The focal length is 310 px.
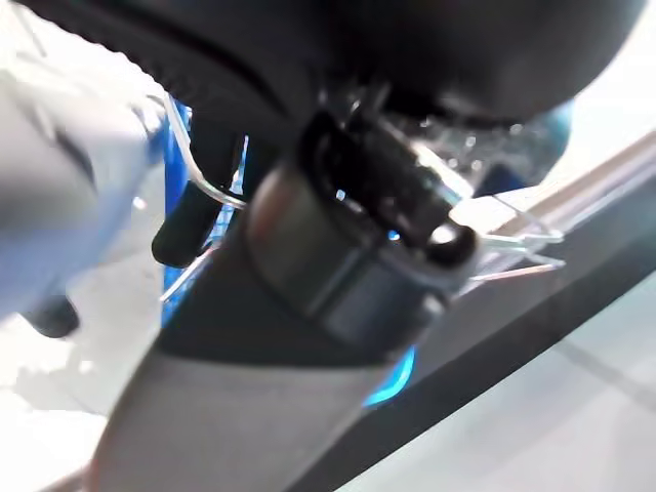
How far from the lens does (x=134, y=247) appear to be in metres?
0.49

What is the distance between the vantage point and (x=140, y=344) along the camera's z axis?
1.723ft

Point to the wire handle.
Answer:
(208, 190)

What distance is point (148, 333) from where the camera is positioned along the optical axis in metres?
0.52

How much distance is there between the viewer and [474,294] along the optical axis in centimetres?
57.1

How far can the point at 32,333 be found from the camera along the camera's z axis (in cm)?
47.2

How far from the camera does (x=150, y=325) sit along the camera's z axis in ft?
1.71

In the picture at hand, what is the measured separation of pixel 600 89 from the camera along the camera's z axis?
0.68m
